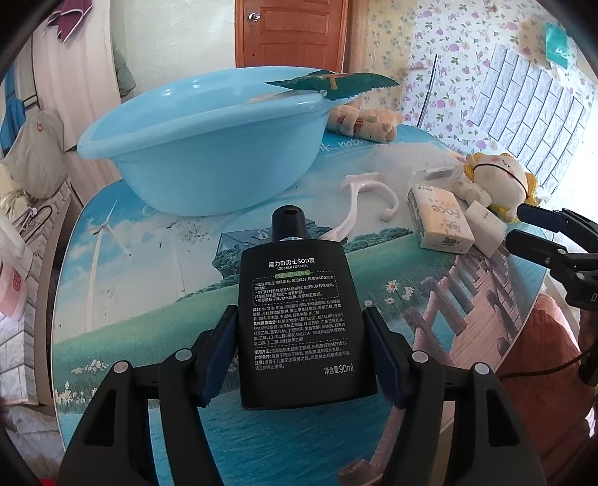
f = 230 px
- What distance is the surface at x=169, y=288 from the camera at?
- Its depth is about 5.3 inches.
- What's the range from the camera to the surface at x=209, y=165?
- Maybe 4.5 inches.
- Tell me which of the surface at x=225, y=403 and the surface at x=437, y=99 is more distant from the lens.
- The surface at x=437, y=99, I'd say.
- Taking the surface at x=360, y=379 as the reference, how far behind it is the surface at x=291, y=287 in depth?
- Roughly 1.0 inches.
- How far away from the viewer does the surface at x=389, y=232 sit?
- About 6.7 inches from the camera.
- How far is it from the surface at x=209, y=165 over to the surface at x=360, y=379?
- ~5.2 inches
